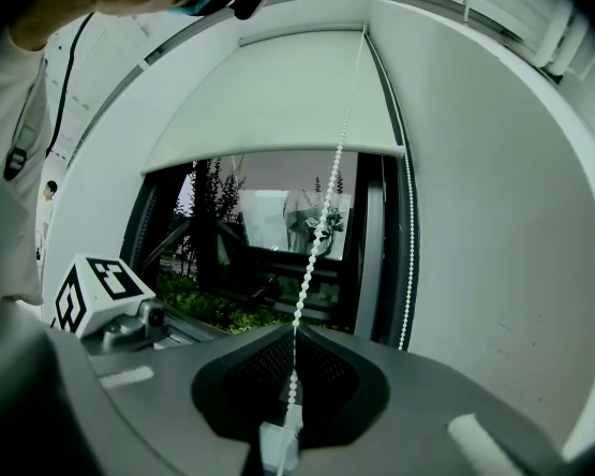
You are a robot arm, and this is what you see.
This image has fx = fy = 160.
From the viewpoint of this photo, pixel column 371, row 313 is 24 cm away.
The camera is separated from pixel column 434, row 310 by 15 cm.
Along the camera's viewing axis, pixel column 442, row 255 is 16 cm out.
The camera is separated from pixel column 365, row 256 by 27 cm.
Between pixel column 434, row 310 and pixel column 442, row 255, the distance is 7 cm.
